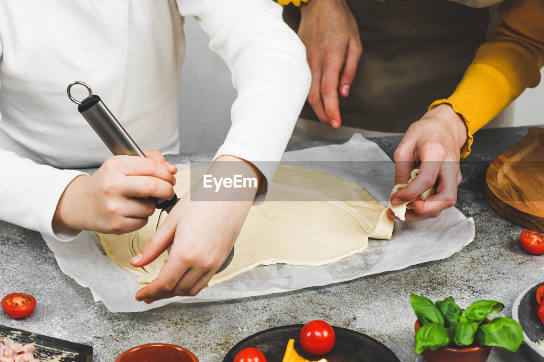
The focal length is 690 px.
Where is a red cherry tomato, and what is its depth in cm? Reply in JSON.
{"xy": [317, 337], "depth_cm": 60.3}
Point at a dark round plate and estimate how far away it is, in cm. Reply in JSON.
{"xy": [339, 354], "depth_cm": 61.3}
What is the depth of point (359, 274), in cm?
75.7
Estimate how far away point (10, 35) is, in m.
0.806
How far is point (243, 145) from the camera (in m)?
0.679
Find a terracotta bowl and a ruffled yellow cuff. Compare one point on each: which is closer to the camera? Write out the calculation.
Terracotta bowl: at (157, 354), depth: about 59.0 cm
Ruffled yellow cuff: at (466, 124), depth: about 90.5 cm
Compare the depths: 59.0 < 90.5
Closer to the camera: terracotta bowl
